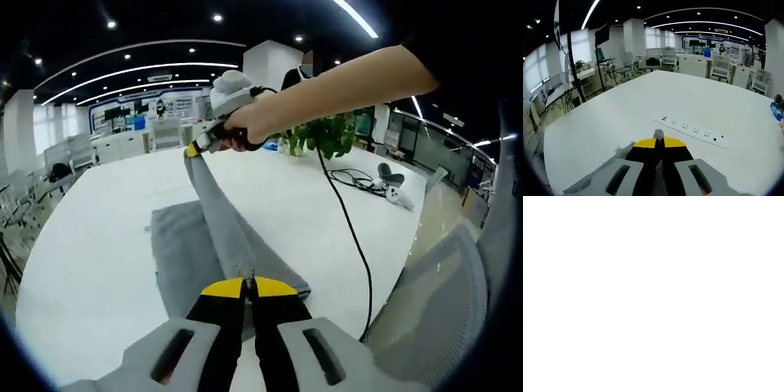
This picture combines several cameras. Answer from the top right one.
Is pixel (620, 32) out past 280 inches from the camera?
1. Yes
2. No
2.
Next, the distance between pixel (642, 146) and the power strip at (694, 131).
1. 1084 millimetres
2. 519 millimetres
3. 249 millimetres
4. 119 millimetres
3.
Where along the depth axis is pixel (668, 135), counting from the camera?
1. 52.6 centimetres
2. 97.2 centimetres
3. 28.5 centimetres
3.
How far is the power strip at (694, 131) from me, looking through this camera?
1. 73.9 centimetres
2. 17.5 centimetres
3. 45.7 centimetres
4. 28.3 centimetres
4.
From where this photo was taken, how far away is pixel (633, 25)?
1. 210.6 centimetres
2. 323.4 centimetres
2.
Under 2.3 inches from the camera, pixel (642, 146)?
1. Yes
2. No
2.
